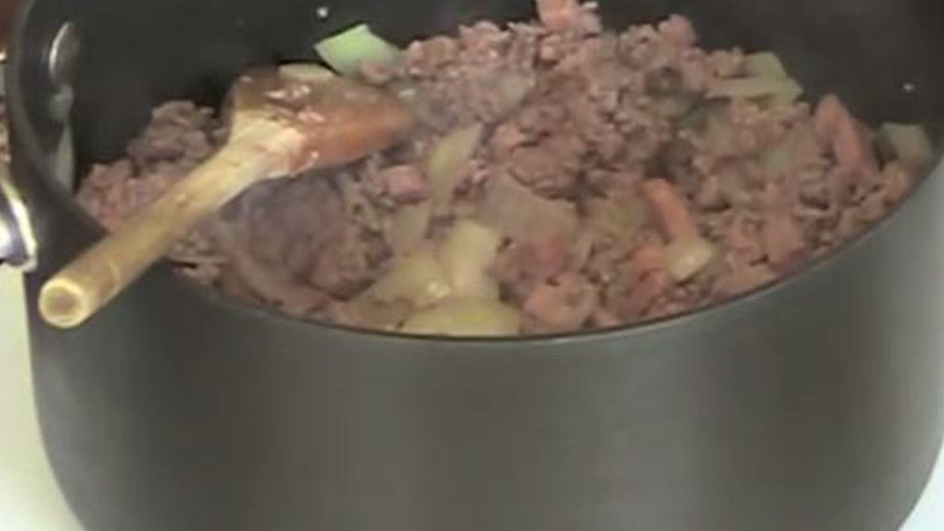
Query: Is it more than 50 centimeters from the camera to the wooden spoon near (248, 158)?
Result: Yes
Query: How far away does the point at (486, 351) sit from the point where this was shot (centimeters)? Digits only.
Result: 100.2
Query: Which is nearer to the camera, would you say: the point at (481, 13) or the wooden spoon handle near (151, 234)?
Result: wooden spoon handle near (151, 234)
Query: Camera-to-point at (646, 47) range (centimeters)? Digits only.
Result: 125.5
